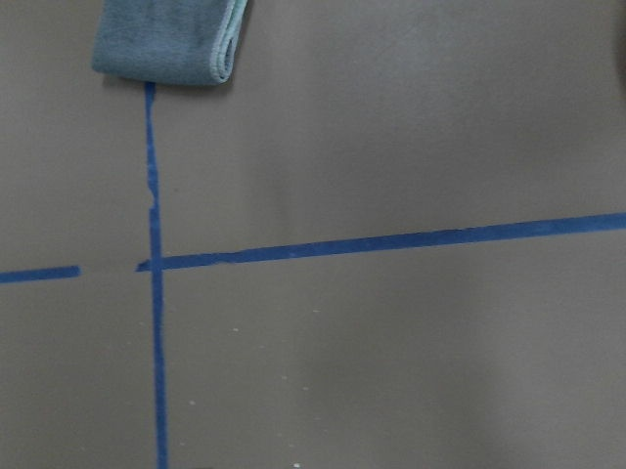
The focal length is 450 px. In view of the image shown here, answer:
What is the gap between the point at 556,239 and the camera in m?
0.302

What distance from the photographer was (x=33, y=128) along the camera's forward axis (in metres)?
0.388

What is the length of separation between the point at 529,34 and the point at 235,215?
0.246m

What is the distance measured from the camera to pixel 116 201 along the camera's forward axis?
1.208ft

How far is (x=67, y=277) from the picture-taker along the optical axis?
0.374m

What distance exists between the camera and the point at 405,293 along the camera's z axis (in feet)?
1.050

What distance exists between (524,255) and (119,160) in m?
0.317

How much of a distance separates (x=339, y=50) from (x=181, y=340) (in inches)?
9.94

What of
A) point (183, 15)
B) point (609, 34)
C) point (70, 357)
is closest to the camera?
point (609, 34)

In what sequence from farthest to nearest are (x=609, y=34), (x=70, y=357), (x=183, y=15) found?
(x=70, y=357) → (x=183, y=15) → (x=609, y=34)

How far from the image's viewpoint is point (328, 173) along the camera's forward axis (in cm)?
33.5

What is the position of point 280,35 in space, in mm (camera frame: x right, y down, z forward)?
(-26, -152, 348)

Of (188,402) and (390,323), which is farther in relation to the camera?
(188,402)

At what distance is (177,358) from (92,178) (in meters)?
0.164

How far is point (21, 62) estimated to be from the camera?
1.295ft

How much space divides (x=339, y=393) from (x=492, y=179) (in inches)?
7.31

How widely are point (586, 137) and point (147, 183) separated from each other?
0.323 m

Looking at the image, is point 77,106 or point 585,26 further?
point 77,106

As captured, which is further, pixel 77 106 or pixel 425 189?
pixel 77 106

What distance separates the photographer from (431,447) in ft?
1.023

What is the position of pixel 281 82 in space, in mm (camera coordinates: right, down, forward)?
(-25, -115, 346)

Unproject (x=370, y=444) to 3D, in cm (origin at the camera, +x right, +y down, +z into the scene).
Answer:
(4.0, 15.0, 32.0)

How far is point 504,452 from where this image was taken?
0.993 ft
